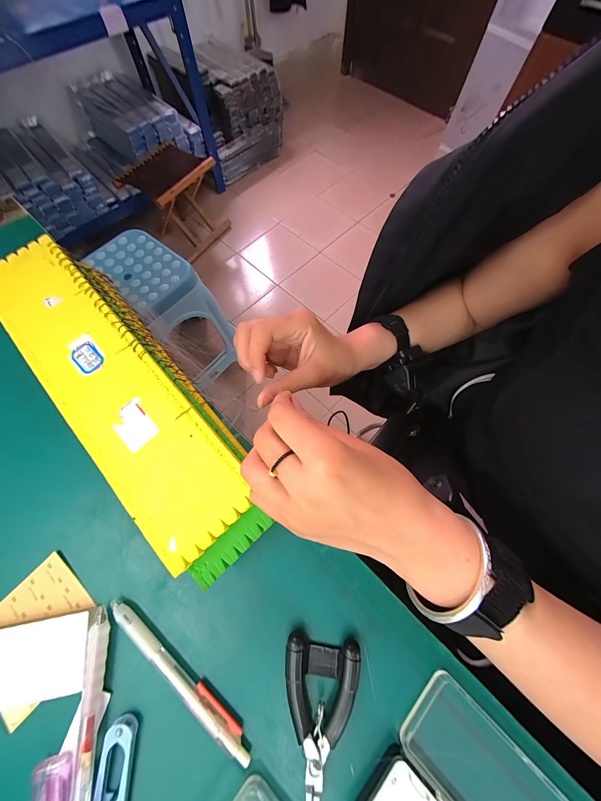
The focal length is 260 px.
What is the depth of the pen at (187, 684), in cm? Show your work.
Opposite edges: (116, 601), (250, 761)
Actual size parallel to the image plane ≈ 15.3 cm
Apparent size = sqrt((250 - 116)^2 + (761 - 601)^2) = 209 px
Distance = focal length * actual size / apparent size = 260 * 15.3 / 209 = 19.0 cm
